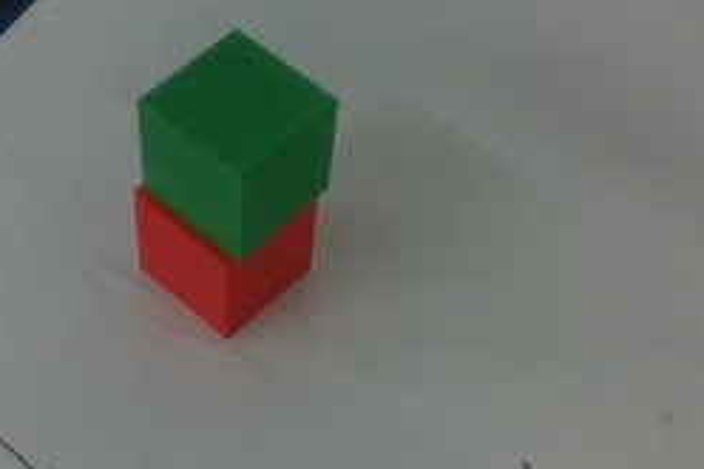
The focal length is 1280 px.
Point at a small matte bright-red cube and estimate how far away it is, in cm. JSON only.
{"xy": [222, 288], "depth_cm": 48.3}
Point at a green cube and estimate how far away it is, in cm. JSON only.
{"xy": [237, 120], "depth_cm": 43.5}
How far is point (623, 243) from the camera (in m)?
0.540
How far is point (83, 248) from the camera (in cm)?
52.8
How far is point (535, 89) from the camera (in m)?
0.583
